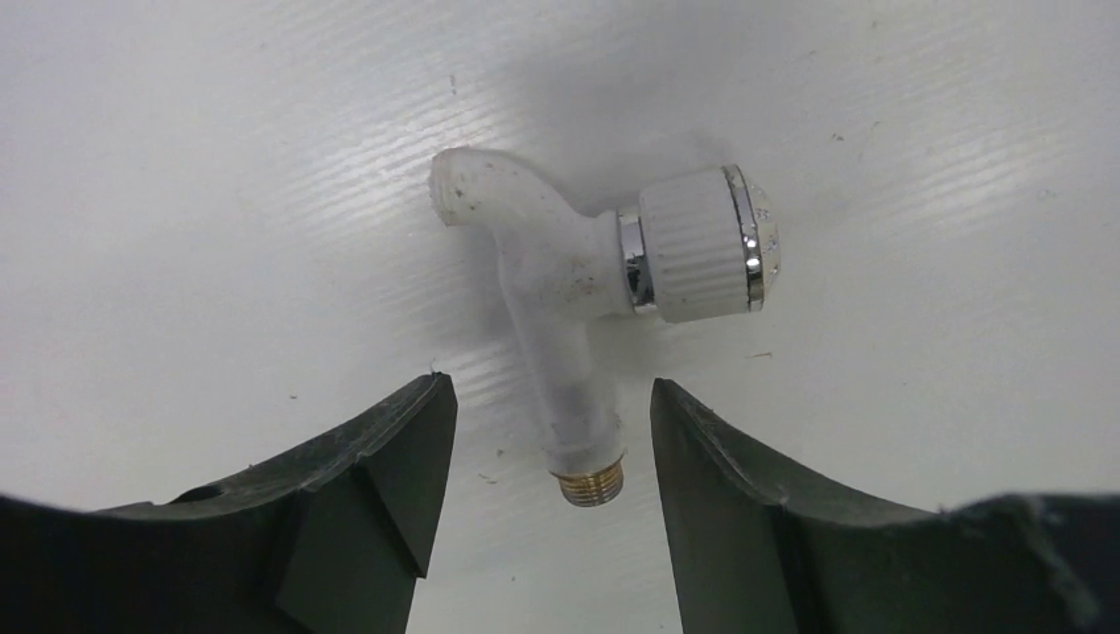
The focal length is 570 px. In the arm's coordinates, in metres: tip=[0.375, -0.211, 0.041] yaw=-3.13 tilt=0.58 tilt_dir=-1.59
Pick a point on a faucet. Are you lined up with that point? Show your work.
Faucet: pixel (670, 256)
Spot straight below the gripper: (550, 370)
Offset right in the picture ≈ 0.029 m
Offset up in the picture ≈ 0.035 m
Picture right, in the arm's axes = (cos(yaw), sin(yaw)) = (cos(-3.13), sin(-3.13)) = (-1.000, -0.012)
Picture up, in the arm's axes = (-sin(yaw), cos(yaw)) = (0.012, -1.000)
Move = offset right · picture right + offset up · picture up = 0.029 · (-1.000, -0.012) + 0.035 · (0.012, -1.000) = (-0.029, -0.035) m
Target = tip + move = (0.375, -0.211) + (-0.029, -0.035) = (0.346, -0.246) m
Length of the move = √((-0.029)² + (-0.035)²) = 0.045 m
Lined up (within 0.02 m)? 0.045 ≥ 0.02, so no
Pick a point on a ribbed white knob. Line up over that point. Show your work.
Ribbed white knob: pixel (701, 223)
Spot straight below the gripper: (550, 370)
Offset right in the picture ≈ 0.036 m
Offset up in the picture ≈ 0.043 m
Picture right, in the arm's axes = (cos(yaw), sin(yaw)) = (cos(-3.13), sin(-3.13)) = (-1.000, -0.012)
Picture up, in the arm's axes = (-sin(yaw), cos(yaw)) = (0.012, -1.000)
Move = offset right · picture right + offset up · picture up = 0.036 · (-1.000, -0.012) + 0.043 · (0.012, -1.000) = (-0.035, -0.043) m
Target = tip + move = (0.375, -0.211) + (-0.035, -0.043) = (0.340, -0.254) m
Length of the move = √((-0.035)² + (-0.043)²) = 0.055 m
Lined up to begin with (within 0.02 m)? 0.055 ≥ 0.02, so no
